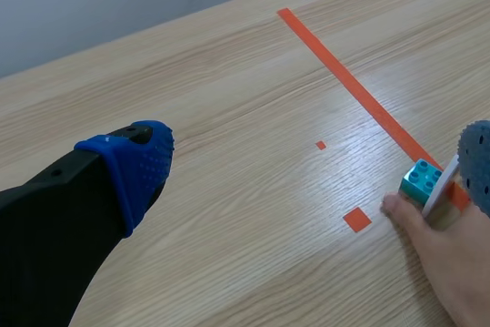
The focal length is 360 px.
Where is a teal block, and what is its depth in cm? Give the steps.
Location: (419, 180)
Edge pixels: (410, 197), (430, 164)
Apparent size = sqrt((430 - 410)^2 + (197 - 164)^2) = 39 px
Actual size: about 3.8 cm
Depth = focal length * actual size / apparent size = 360 * 3.8 / 39 = 35.1 cm
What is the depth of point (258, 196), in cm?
35.8
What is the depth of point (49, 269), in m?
0.07
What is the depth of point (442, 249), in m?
0.29
